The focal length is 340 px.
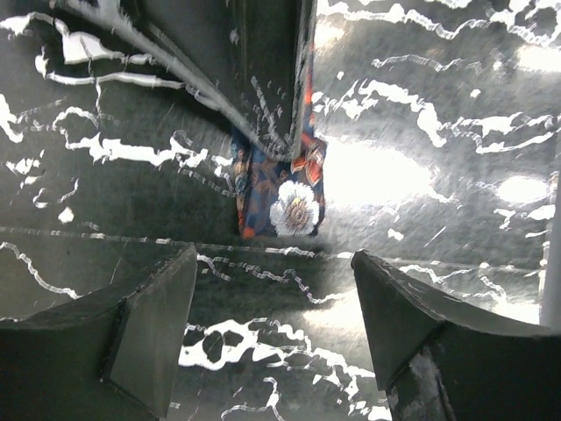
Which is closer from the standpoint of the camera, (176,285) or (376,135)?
(176,285)

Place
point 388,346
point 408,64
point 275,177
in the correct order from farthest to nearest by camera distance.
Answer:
point 408,64, point 275,177, point 388,346

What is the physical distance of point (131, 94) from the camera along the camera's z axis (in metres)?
0.163

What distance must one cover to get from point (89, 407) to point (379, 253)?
145mm

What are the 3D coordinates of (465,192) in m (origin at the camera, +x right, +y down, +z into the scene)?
(0.099, -0.011, 0.183)

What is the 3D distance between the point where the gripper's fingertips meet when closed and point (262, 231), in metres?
0.014

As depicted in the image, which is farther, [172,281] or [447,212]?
[447,212]

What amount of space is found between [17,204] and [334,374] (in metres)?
0.180

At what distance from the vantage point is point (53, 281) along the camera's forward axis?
0.165 m

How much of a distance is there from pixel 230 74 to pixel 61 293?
5.27 inches

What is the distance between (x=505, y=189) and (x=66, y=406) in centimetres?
21.0

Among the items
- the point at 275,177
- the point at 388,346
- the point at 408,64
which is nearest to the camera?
the point at 388,346

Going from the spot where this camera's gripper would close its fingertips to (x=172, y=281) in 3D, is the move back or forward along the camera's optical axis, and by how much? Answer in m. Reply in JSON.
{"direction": "back", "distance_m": 0.035}

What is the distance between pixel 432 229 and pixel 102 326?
16.4 cm

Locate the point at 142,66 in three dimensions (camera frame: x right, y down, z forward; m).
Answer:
(-0.067, -0.071, 0.163)

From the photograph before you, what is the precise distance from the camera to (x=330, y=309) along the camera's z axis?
180mm

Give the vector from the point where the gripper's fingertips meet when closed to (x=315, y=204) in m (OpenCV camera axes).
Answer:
(0.016, -0.023, 0.001)

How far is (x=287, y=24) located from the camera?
108 millimetres

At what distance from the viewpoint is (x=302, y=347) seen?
0.180 meters

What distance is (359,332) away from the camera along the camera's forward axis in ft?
0.599

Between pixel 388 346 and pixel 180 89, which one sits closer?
pixel 388 346

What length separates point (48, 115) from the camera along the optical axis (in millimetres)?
160

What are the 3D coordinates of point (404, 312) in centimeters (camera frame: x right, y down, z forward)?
(3.4, 2.7, 9.4)

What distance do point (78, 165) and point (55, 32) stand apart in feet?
0.205

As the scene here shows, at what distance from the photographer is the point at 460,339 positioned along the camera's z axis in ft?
0.216

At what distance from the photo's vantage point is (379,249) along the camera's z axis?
181 mm

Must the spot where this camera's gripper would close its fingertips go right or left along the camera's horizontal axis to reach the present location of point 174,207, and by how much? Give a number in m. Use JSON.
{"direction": "left", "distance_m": 0.051}
